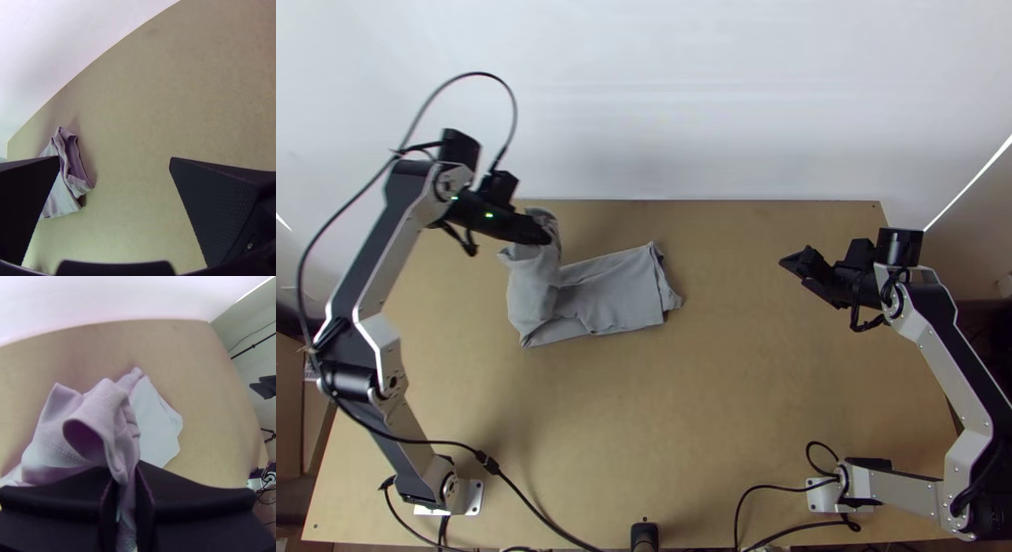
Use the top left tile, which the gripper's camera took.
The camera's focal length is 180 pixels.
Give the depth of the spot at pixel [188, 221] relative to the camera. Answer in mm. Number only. 225
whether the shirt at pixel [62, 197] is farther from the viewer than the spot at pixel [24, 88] No.
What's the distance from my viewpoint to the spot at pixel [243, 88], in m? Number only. 0.206
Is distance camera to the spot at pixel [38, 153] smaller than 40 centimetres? No.
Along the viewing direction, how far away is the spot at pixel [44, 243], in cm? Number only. 42.5
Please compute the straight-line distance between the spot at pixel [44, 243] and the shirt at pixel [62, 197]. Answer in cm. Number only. 23.5
